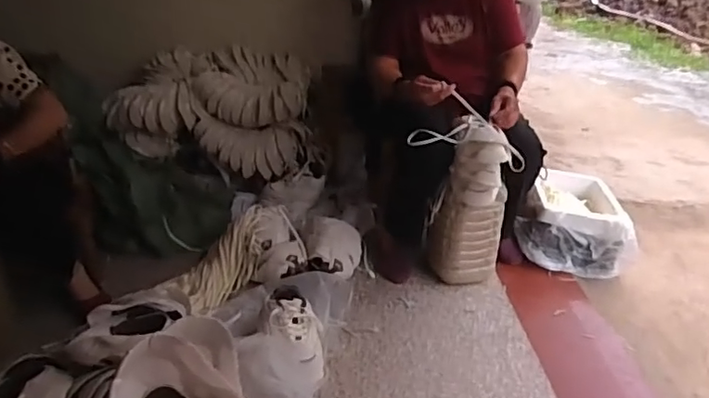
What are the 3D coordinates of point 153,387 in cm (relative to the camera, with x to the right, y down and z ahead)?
(-17.5, 16.4, 47.4)

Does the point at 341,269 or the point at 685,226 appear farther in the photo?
the point at 685,226

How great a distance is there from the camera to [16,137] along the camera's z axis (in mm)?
1189

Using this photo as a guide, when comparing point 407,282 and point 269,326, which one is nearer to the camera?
point 269,326

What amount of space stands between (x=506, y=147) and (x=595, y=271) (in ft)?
1.627

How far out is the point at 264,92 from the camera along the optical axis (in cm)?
183.7

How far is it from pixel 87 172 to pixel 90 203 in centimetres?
9.0

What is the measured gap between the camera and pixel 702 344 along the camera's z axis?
1424 mm

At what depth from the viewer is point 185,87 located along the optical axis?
1763 mm

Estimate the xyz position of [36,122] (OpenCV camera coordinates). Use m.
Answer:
(-0.714, -0.170, 1.235)

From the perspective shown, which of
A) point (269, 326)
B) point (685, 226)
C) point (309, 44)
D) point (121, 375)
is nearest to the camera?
point (121, 375)

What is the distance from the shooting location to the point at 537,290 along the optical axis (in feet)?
5.003

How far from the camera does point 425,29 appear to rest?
1572 mm

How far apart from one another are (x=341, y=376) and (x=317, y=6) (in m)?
1.588

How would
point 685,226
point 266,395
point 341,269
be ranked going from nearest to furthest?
point 266,395 → point 341,269 → point 685,226

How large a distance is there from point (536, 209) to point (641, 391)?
22.63 inches

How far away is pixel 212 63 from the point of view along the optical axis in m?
1.931

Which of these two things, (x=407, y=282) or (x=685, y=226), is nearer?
(x=407, y=282)

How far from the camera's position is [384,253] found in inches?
64.12

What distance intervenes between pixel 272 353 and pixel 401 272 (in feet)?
1.924

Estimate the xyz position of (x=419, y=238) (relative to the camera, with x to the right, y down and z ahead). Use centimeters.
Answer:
(18.1, 11.3, 156.8)

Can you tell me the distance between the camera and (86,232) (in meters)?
1.367

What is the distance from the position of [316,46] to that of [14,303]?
5.141 feet
